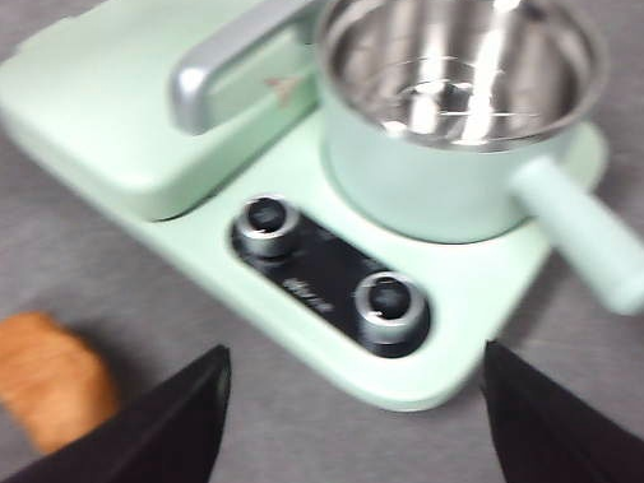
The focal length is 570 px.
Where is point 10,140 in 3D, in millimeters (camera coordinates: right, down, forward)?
(-245, -80, 470)

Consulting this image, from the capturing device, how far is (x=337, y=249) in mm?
338

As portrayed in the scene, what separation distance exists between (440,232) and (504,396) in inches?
9.15

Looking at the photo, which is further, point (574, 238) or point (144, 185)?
point (144, 185)

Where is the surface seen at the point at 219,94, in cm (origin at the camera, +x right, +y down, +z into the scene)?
(-6.3, -9.1, 35.7)

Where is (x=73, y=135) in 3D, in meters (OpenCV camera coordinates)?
(-0.148, -0.063, 0.352)

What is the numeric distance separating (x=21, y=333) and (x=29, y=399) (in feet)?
0.134

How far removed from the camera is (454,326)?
0.311 metres

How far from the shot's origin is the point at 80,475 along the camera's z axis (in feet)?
0.254

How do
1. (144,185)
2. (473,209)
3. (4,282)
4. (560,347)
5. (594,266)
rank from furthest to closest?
(4,282)
(560,347)
(144,185)
(473,209)
(594,266)

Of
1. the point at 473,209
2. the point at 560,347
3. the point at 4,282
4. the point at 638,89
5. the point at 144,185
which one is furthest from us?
the point at 638,89

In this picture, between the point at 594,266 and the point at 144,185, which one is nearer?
the point at 594,266

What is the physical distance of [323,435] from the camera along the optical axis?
33.4cm

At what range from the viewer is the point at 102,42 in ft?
1.316

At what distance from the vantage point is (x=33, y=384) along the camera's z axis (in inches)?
12.20

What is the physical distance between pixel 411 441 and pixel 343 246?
0.388ft

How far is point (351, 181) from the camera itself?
33.8cm

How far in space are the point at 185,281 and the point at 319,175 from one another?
0.116m

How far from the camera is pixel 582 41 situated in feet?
1.016

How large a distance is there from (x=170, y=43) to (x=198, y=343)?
0.665 feet

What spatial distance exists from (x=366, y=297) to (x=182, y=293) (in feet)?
0.473

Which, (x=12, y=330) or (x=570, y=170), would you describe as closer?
(x=12, y=330)

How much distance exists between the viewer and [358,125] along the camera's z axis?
0.293 metres
